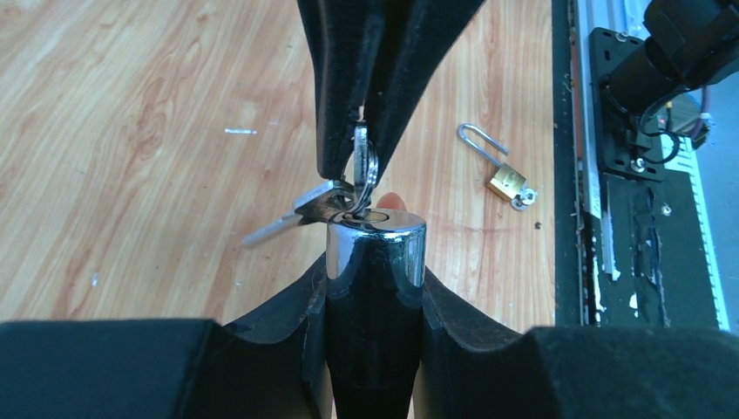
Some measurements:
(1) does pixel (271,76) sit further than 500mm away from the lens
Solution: No.
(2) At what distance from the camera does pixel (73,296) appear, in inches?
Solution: It's roughly 10.2in from the lens.
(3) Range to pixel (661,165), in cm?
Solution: I'd say 38.5cm.
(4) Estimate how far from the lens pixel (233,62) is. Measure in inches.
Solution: Depth: 13.9in.
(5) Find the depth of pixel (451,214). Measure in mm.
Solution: The depth is 332mm.
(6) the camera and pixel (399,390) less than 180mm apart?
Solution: Yes.
